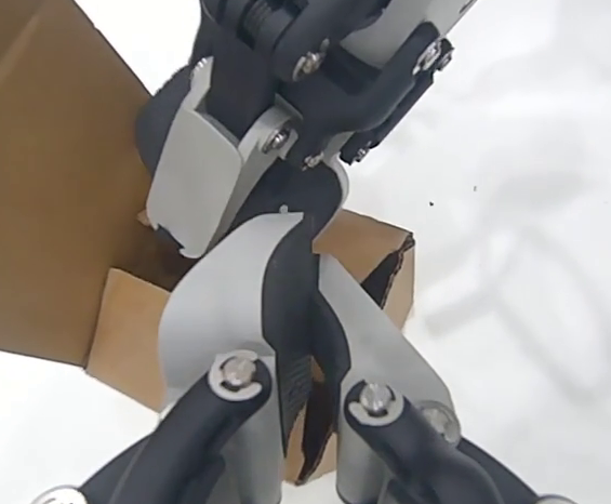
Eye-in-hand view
In the real scene, the point at 481,275 and the point at 194,412 are separated by 7.0 inches, point to point.
As for the point at 366,369 and the point at 592,51, the farther away is the point at 592,51.
The additional distance from the camera to the point at 137,1, beyond the point at 547,153, is 3.2 inches.
In the depth comparison of the point at 194,412 and the point at 371,236, the closer one is the point at 194,412.
Seen from the camera, the point at 481,275 lies at a depth of 9.0 inches.
